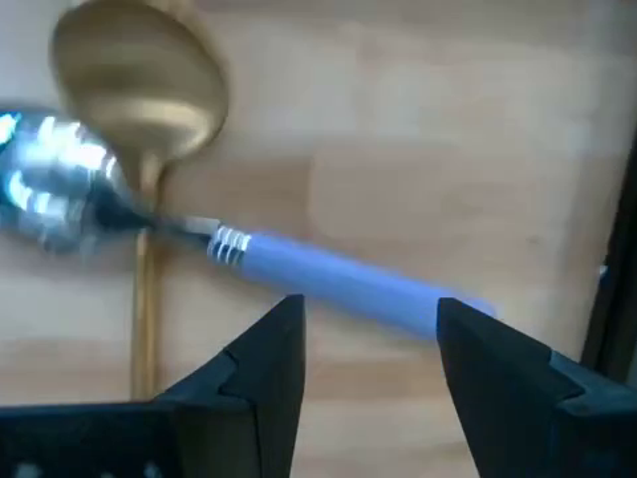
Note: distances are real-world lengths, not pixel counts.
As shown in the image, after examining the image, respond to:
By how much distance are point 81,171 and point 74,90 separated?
0.020 m

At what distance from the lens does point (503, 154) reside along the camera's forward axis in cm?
12.8

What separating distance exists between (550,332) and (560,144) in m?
0.066

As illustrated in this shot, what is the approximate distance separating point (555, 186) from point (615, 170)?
0.021 meters

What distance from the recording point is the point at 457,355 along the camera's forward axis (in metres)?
0.090

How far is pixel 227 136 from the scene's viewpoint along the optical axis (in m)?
0.121

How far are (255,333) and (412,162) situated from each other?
2.88 inches

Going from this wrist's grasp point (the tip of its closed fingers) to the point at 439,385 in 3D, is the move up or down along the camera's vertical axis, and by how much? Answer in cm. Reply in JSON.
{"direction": "down", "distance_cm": 3.3}

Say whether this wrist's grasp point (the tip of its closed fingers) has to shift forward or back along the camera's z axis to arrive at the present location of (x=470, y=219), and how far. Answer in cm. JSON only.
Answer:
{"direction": "forward", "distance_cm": 2.5}

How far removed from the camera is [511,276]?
140 mm

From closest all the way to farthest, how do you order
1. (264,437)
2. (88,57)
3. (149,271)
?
(264,437) < (88,57) < (149,271)

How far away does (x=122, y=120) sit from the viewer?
0.370ft

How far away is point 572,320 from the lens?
0.147 meters

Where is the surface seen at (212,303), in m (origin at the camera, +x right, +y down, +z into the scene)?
(-0.032, 0.020, 0.134)

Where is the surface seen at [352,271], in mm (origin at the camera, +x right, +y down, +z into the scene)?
(10, 10, 129)

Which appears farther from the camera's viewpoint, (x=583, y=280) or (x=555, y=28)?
(x=583, y=280)

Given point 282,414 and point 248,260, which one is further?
point 248,260

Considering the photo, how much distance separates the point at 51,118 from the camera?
0.113 metres

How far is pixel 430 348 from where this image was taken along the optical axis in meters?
0.145

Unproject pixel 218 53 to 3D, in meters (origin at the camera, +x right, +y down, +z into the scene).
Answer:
(-0.026, -0.049, 0.115)

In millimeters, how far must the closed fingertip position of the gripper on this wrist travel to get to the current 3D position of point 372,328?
35

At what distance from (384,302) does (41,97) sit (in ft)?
0.359

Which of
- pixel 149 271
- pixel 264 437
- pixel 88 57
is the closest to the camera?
pixel 264 437

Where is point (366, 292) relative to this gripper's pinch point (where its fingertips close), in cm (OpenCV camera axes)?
(-0.2, -0.2, 2.3)

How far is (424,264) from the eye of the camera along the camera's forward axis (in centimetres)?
13.6
